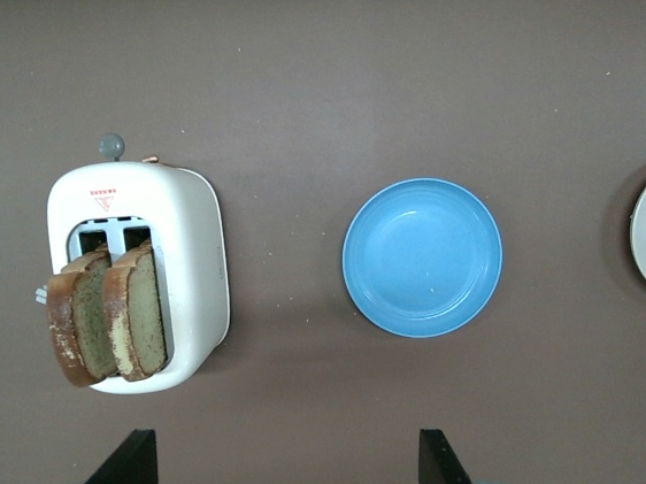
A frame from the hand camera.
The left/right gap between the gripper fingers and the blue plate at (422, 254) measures 5.6 in to the right.
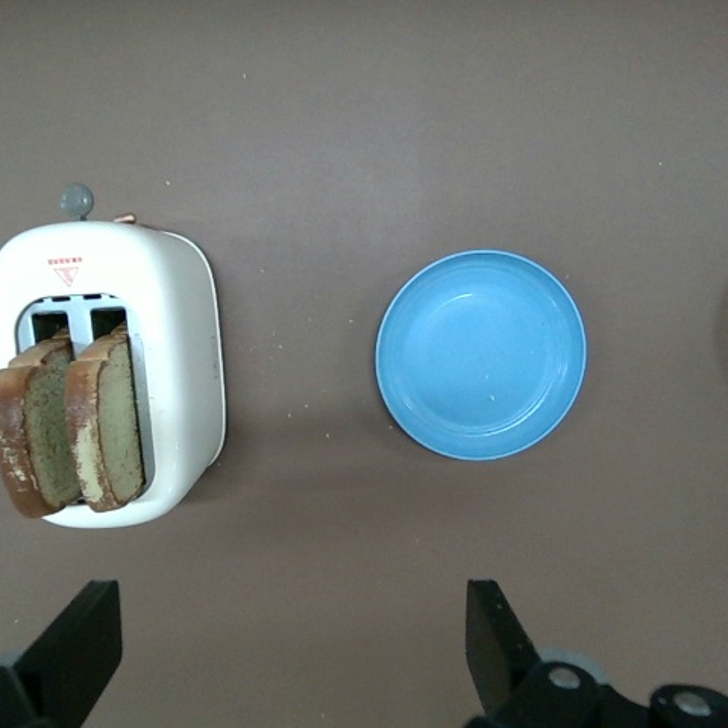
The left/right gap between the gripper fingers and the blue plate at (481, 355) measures 6.0 in to the right.
